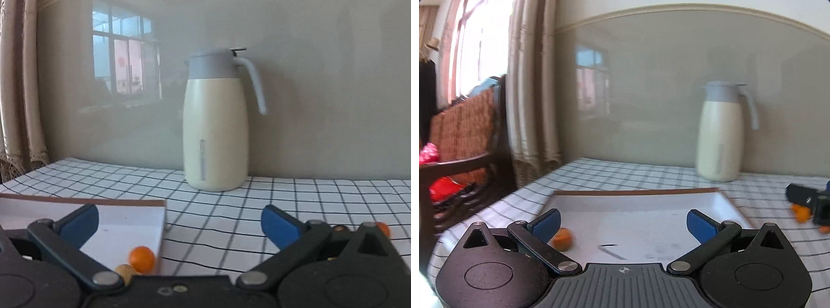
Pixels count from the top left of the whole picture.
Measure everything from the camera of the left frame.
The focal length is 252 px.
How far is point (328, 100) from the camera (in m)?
0.47
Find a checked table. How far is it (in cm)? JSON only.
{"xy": [322, 204], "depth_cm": 39.2}
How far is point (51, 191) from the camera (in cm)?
50.5
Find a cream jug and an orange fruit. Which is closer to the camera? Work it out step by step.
Cream jug: at (214, 126), depth ~ 45.6 cm
Orange fruit: at (141, 257), depth ~ 26.1 cm
Compare the depths: 26.1 < 45.6
Answer: orange fruit
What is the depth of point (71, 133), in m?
0.76
